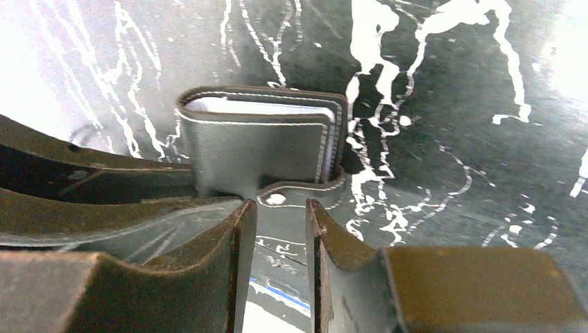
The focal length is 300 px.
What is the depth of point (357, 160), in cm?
15.9
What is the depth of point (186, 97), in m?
0.134
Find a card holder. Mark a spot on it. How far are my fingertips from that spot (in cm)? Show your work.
Where the fingertips would meet: pixel (278, 205), depth ≈ 14.9 cm
Card holder: pixel (266, 152), depth ≈ 14.2 cm
Ahead = object depth - fingertip depth = 14.2 - 14.9 = -0.7 cm
Right of the fingertips ≈ -0.5 cm
Down from the fingertips ≈ -2.5 cm
Straight-line distance = sqrt(ahead^2 + right^2 + down^2) = sqrt((-0.7)^2 + (-0.5)^2 + (-2.5)^2) = 2.6 cm
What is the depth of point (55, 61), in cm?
24.3
